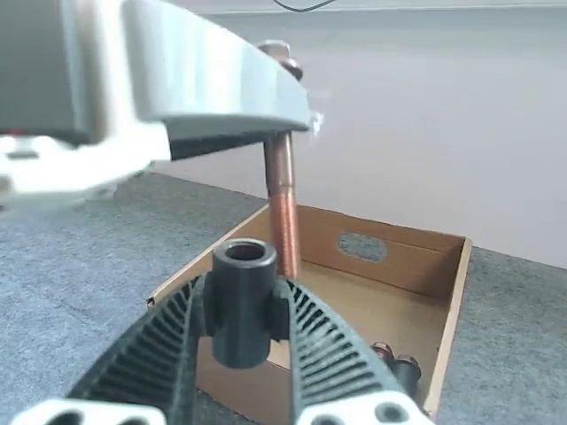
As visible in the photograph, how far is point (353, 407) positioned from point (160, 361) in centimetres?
4.2

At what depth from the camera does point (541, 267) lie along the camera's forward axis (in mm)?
402

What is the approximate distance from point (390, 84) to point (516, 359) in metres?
0.274

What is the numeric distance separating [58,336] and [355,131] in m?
0.352

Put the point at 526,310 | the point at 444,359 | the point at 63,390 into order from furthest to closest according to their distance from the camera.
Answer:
the point at 526,310 > the point at 63,390 > the point at 444,359

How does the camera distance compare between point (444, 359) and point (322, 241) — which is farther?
point (322, 241)

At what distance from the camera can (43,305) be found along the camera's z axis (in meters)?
0.375

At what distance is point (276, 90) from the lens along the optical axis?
10.2cm

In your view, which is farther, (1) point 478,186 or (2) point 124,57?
(1) point 478,186

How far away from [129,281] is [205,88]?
0.372 metres

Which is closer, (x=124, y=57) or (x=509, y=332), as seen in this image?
(x=124, y=57)

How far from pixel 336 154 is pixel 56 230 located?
1.206 feet

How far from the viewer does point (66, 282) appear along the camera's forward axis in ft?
1.343

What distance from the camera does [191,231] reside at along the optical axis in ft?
1.671

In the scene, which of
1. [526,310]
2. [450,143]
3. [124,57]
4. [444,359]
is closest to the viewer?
[124,57]

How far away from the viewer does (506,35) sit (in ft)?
1.133

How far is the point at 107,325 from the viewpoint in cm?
34.8

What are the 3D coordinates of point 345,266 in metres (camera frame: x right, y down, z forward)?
(0.055, 0.053, 0.389)

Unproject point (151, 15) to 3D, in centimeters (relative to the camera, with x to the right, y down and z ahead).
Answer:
(-2.6, -3.7, 7.5)

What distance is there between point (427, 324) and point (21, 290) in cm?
38.4

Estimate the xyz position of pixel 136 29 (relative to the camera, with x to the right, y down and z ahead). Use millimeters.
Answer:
(-28, -34, 75)

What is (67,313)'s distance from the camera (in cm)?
36.3

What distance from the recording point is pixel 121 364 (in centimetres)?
8.5
